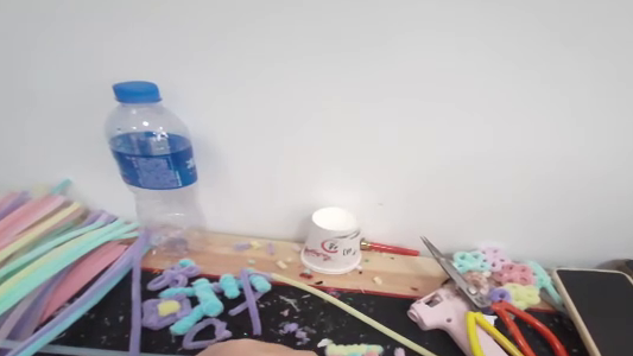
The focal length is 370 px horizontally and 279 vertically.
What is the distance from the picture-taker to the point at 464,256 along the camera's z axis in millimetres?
407

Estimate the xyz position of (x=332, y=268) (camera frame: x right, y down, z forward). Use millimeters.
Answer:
(19, 133, 393)

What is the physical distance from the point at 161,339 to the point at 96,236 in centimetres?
17.2

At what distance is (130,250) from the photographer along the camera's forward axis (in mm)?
409

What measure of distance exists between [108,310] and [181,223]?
0.491 ft

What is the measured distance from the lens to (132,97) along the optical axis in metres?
0.321

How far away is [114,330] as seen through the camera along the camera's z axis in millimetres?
323

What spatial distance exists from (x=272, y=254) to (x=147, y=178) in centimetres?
17.1

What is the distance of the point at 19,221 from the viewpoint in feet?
1.282

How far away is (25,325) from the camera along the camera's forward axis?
1.047 ft

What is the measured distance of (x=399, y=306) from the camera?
13.79 inches

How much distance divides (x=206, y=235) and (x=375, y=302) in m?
0.227

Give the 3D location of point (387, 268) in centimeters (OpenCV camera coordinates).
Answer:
(8.3, 14.0, 41.2)

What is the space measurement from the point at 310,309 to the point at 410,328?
0.321 ft

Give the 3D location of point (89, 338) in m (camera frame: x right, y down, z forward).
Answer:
(-0.187, 0.180, 0.315)

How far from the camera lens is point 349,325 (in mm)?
329

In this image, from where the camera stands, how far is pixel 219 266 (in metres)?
0.409
